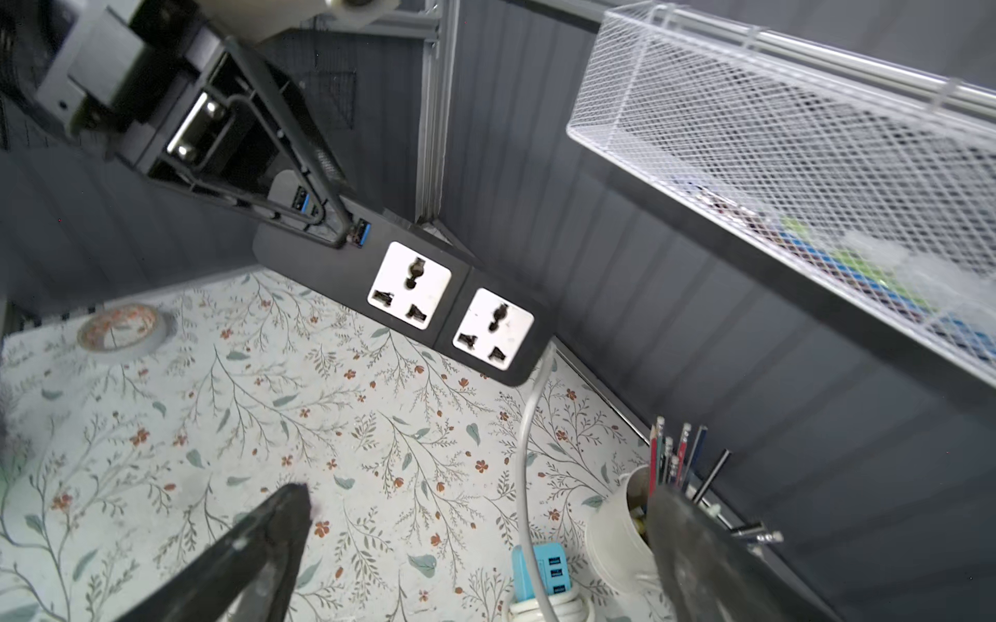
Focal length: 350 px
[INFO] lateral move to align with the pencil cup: right by 0.143m
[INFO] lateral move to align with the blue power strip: right by 0.069m
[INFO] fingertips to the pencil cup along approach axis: 0.156m
